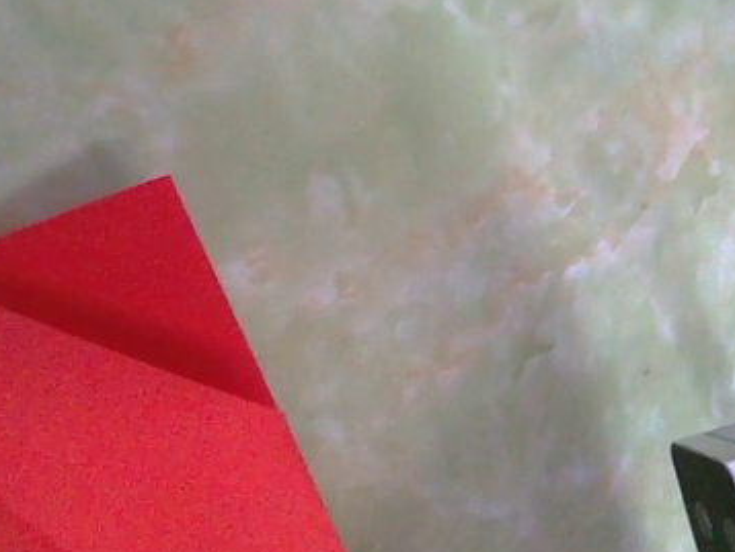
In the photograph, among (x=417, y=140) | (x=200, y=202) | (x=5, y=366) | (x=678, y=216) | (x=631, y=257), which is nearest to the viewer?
(x=5, y=366)

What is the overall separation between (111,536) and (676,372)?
0.280 m

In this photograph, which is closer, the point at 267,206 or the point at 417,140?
the point at 267,206

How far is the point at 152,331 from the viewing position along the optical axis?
0.588ft

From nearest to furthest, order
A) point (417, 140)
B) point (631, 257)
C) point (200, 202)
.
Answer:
1. point (200, 202)
2. point (417, 140)
3. point (631, 257)

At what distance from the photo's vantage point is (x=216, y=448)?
0.575 feet

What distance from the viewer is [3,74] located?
176 mm

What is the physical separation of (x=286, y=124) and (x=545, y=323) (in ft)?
0.429

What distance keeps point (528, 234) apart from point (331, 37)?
0.347 ft

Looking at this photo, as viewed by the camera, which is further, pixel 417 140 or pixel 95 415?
pixel 417 140

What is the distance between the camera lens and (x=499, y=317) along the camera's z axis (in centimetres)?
28.4

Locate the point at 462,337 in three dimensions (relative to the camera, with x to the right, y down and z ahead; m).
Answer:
(0.032, 0.021, 0.271)

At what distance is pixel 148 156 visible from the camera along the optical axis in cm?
19.8

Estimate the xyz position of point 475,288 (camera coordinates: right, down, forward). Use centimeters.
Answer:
(3.7, 0.4, 27.6)

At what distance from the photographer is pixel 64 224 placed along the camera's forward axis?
0.577ft

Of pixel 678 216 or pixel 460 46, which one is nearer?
pixel 460 46

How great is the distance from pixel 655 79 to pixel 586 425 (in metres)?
0.161

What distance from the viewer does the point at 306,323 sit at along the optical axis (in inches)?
8.95

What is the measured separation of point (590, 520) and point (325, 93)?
0.198 meters

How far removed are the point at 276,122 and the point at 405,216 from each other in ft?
0.176

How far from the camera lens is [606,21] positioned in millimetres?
339

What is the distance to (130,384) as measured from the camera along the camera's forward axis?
169mm

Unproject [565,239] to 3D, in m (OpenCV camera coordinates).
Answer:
(0.077, -0.014, 0.313)
